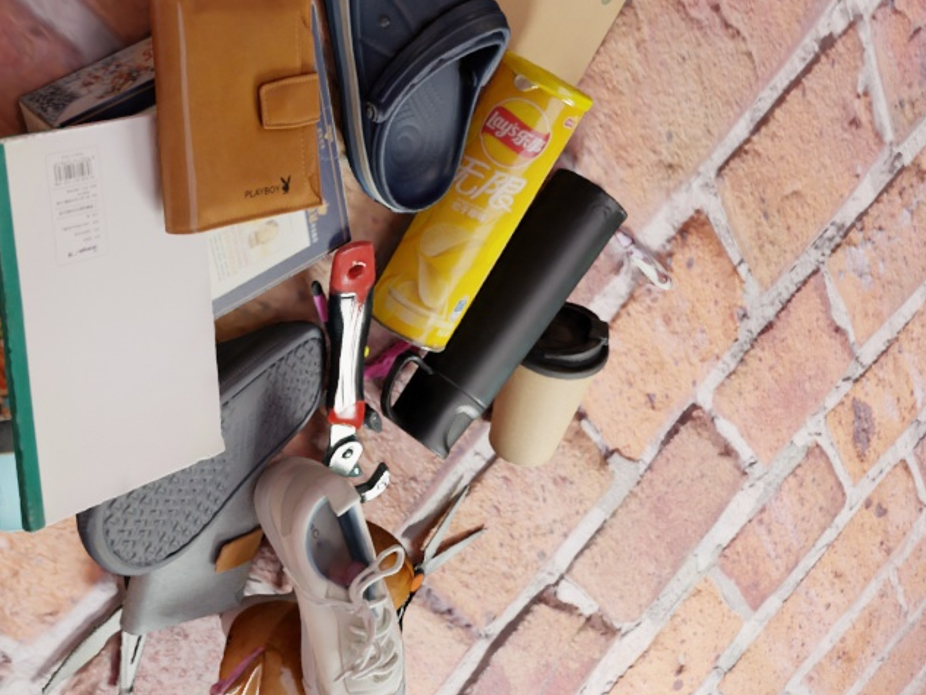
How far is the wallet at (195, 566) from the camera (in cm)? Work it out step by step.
Edge pixels: (262, 471), (125, 632)
Real size across the view ≈ 15.4 cm
Size in the image = √((262 − 125)² + (632 − 471)²) = 211 px
Focal length ≈ 1340 px
Depth = focal length × real size / size in the image = 1340 × 15.4 / 211 = 97.8 cm
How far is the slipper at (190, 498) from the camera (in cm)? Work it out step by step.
Edge pixels: (317, 326), (95, 561)
Real size across the view ≈ 21.6 cm
Size in the image = √((317 − 95)² + (561 − 326)²) = 323 px
Depth = focal length × real size / size in the image = 1340 × 21.6 / 323 = 89.6 cm
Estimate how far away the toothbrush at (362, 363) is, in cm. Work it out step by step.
Edge pixels: (313, 281), (334, 422)
Real size across the view ≈ 10.5 cm
Size in the image = √((334 − 313)² + (422 − 281)²) = 143 px
Depth = focal length × real size / size in the image = 1340 × 10.5 / 143 = 98.4 cm
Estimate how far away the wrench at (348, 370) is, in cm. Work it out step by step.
Edge pixels: (345, 244), (362, 499)
Real size across the view ≈ 18.9 cm
Size in the image = √((362 − 345)² + (499 − 244)²) = 256 px
Depth = focal length × real size / size in the image = 1340 × 18.9 / 256 = 98.9 cm
